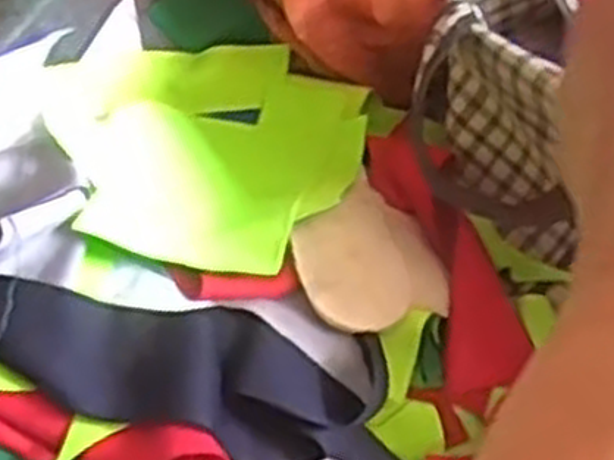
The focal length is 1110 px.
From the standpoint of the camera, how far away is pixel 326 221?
26.23 inches

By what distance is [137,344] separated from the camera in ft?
1.93

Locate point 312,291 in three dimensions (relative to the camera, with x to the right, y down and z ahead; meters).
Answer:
(0.003, 0.035, 0.637)

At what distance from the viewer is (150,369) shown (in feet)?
1.92

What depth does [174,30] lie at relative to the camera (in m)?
0.73

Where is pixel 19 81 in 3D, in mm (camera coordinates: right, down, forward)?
(-163, -84, 643)

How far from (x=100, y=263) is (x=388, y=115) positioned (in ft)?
0.79

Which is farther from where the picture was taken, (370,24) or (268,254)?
(370,24)

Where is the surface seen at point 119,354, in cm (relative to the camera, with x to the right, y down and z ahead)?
(-9.8, 6.5, 58.4)

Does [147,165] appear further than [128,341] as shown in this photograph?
Yes

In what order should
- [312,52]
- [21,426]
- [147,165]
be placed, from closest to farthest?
[21,426]
[147,165]
[312,52]

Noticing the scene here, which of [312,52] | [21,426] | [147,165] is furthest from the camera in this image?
[312,52]

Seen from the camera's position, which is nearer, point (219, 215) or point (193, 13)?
point (219, 215)

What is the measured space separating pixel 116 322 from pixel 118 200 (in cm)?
6.8

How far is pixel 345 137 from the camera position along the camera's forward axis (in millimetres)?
721

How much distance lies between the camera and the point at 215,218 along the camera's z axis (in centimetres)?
64.4

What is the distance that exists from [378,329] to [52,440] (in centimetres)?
19.1

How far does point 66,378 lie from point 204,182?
0.16m

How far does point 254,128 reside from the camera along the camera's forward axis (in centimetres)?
72.9

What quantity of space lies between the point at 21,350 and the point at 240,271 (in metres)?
0.12

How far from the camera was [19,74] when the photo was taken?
0.65 m

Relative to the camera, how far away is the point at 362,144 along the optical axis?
0.72 metres
